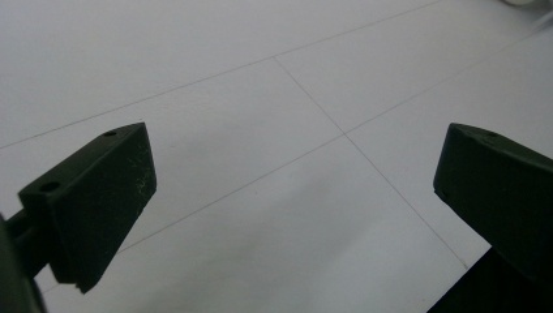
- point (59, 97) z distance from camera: 18.7 cm.
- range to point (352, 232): 16.2 cm.
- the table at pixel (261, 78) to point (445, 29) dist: 21.4 cm.
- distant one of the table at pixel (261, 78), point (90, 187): The table at pixel (261, 78).
